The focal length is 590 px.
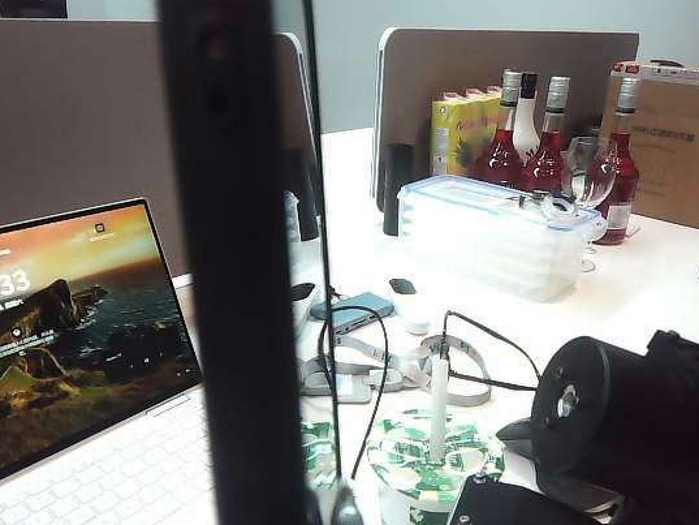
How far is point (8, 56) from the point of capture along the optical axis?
1.951 ft

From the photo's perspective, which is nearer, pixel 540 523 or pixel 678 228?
pixel 540 523

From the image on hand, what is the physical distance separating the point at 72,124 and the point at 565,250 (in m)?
0.626

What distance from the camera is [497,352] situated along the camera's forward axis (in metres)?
0.693

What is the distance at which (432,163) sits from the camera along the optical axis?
3.648 feet

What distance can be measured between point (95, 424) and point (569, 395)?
43.1cm

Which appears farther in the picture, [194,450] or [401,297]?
[401,297]

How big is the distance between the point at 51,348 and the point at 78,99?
0.288 metres

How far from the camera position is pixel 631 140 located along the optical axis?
1.196 metres

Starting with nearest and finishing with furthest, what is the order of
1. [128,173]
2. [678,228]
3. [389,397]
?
1. [389,397]
2. [128,173]
3. [678,228]

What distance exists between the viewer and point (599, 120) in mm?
1631

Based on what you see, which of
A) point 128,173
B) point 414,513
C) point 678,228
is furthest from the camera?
point 678,228

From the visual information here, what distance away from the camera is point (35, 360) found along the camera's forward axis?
0.504m

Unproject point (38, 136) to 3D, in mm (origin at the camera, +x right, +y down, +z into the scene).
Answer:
(-325, -132, 633)

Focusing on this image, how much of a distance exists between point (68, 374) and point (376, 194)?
2.211 feet

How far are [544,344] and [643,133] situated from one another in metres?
0.680

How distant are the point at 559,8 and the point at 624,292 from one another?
159.1cm

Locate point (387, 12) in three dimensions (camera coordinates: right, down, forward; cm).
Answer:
(16.2, -106.8, 255.6)

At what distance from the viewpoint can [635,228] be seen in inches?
45.18

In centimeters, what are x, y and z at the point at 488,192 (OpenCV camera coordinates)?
(21.8, -11.0, 92.0)

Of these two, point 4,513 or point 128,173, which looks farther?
point 128,173

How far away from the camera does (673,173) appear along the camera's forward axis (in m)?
1.166

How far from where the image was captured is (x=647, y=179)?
120.0 cm
